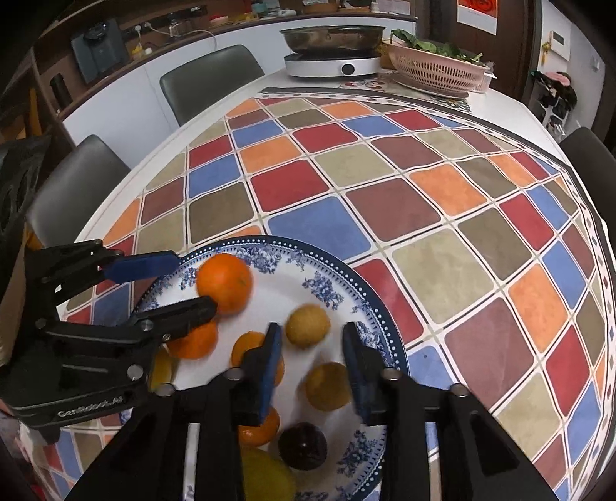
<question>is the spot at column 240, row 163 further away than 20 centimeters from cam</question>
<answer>yes</answer>
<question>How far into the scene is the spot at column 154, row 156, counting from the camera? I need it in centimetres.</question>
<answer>34.1</answer>
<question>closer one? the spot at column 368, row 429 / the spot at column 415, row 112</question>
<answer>spot at column 368, row 429</answer>
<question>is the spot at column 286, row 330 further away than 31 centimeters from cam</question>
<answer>no</answer>
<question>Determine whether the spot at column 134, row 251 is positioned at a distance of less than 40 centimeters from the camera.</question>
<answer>yes</answer>
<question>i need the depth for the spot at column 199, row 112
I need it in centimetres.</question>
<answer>54.1</answer>
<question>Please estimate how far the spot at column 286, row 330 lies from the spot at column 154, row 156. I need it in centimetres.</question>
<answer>42.5</answer>
